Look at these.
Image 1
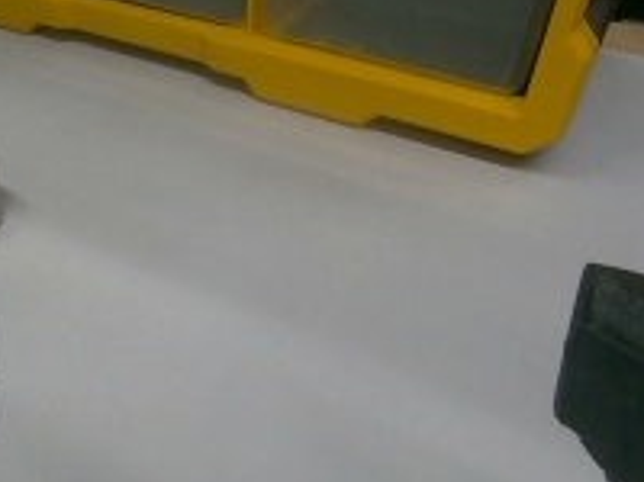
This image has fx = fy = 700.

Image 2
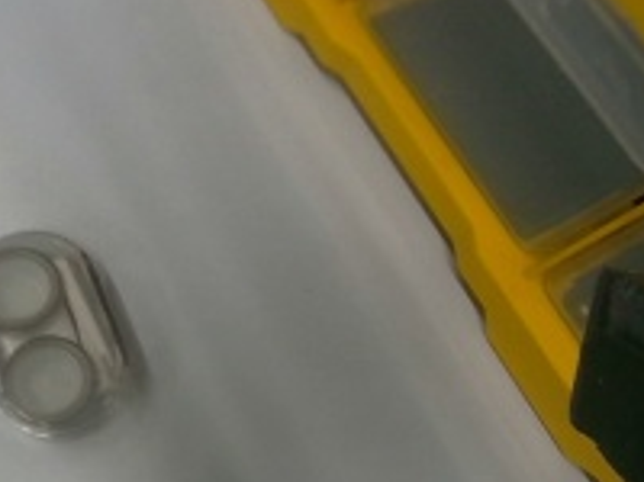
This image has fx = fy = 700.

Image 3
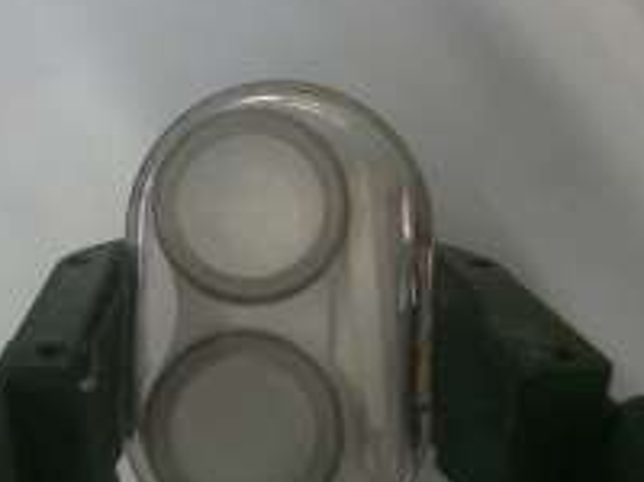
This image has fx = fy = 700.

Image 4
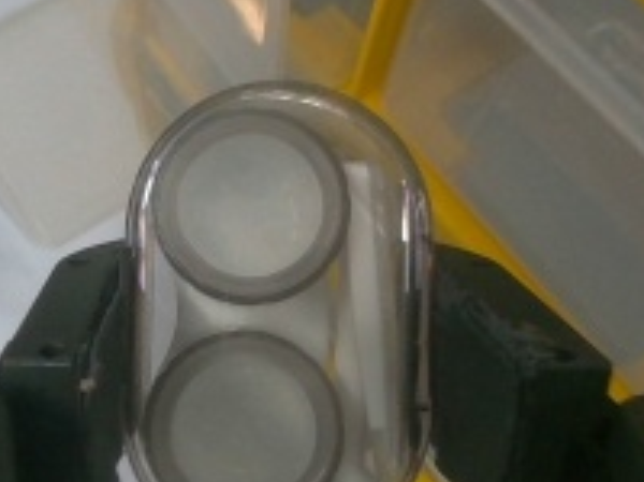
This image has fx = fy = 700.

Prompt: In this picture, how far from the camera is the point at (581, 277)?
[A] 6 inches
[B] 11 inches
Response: [A]

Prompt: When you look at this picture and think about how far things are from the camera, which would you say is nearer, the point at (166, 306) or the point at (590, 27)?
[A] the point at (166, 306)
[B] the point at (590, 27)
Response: [A]

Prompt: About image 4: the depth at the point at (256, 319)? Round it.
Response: 3 inches.

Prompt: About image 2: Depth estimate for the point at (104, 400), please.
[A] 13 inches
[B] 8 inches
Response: [B]

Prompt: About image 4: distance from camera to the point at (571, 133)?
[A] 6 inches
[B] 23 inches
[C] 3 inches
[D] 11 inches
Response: [A]

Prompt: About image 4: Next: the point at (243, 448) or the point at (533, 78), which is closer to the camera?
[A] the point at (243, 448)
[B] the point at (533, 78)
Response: [A]

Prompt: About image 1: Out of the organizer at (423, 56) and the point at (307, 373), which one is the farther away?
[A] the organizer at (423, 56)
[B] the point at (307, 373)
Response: [A]

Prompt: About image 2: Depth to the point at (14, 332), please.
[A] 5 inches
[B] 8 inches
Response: [B]

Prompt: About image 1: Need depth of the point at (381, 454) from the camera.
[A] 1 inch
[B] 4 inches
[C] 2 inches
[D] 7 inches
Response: [D]

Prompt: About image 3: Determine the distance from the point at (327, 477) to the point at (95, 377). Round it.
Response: 1 inch.

